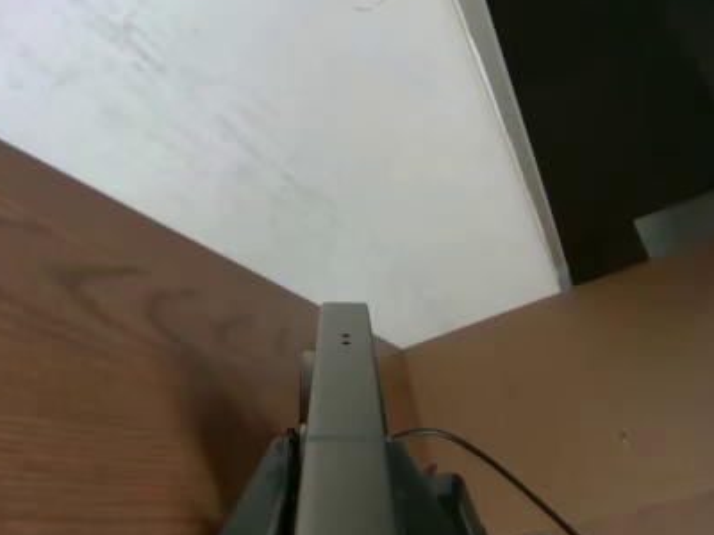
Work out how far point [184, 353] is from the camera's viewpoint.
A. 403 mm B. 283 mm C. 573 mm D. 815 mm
C. 573 mm
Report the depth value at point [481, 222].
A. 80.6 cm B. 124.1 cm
A. 80.6 cm
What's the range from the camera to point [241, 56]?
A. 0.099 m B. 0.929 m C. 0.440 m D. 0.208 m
C. 0.440 m
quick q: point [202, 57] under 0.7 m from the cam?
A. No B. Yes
B. Yes
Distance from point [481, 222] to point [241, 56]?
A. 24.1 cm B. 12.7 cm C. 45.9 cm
C. 45.9 cm
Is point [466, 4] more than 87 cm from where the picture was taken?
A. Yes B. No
B. No
